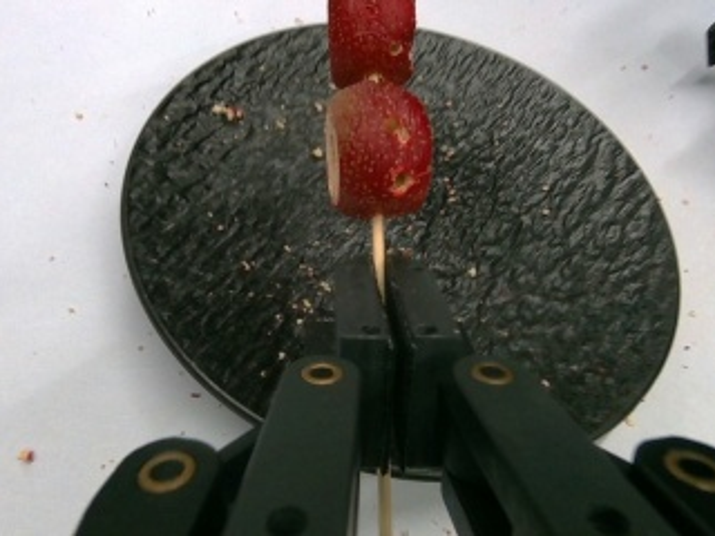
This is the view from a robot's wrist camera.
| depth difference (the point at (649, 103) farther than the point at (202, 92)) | 8.3 centimeters. |
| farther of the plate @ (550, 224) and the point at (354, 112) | The plate @ (550, 224). |
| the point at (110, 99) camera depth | 21.6 centimeters. |
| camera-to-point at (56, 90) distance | 21.3 centimeters. |
